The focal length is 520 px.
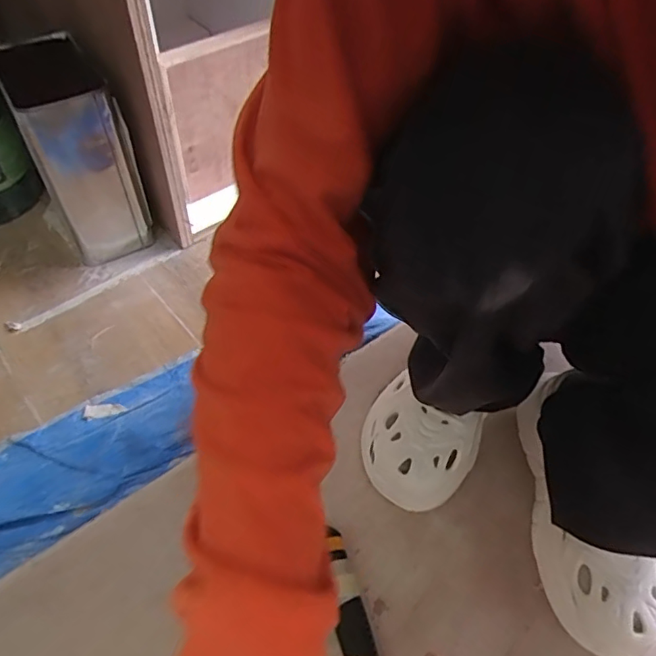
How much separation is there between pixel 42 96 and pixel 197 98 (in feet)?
0.598

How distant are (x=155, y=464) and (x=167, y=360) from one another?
153 millimetres

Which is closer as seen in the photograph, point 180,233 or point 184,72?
point 184,72

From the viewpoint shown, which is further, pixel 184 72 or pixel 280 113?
pixel 184 72

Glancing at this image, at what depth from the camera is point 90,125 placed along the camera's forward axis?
25.38 inches

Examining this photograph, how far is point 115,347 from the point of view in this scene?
65.6 centimetres

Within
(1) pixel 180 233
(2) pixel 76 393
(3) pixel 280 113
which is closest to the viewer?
(3) pixel 280 113

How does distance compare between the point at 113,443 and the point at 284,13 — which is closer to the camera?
the point at 284,13

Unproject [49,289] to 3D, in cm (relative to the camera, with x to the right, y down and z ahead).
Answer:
(-38.0, -5.3, 70.1)

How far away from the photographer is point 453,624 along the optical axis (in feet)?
1.493

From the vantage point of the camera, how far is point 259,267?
25.7 cm

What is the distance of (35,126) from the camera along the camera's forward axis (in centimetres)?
55.2

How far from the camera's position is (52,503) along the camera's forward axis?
0.522m

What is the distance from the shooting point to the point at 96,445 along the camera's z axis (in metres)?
0.558

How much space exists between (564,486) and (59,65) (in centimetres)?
71.3

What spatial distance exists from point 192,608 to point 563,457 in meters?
0.360

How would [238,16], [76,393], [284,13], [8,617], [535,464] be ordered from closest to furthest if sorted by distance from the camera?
[284,13]
[8,617]
[535,464]
[76,393]
[238,16]

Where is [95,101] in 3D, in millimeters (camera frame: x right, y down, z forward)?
(-257, -250, 572)

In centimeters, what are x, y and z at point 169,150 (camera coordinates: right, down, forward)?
(-19.7, -21.9, 64.2)

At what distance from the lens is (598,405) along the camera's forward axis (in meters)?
0.437

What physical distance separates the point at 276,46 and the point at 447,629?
468mm

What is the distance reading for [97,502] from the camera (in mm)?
532

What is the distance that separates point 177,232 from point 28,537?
424 mm
